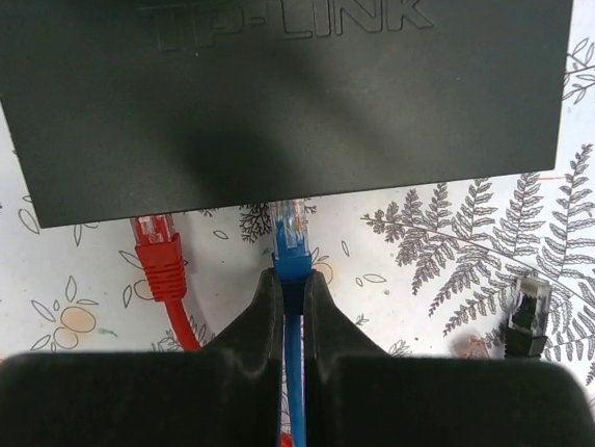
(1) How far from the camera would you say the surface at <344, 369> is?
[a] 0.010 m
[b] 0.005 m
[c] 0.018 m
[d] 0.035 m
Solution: d
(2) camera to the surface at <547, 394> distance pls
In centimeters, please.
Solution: 3.2 cm
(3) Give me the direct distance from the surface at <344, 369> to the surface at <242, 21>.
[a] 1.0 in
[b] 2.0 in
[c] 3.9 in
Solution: c
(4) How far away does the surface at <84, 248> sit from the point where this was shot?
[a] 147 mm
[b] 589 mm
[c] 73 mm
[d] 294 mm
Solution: a
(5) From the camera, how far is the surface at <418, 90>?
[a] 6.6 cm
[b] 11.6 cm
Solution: b
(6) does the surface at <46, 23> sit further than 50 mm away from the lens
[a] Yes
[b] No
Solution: a
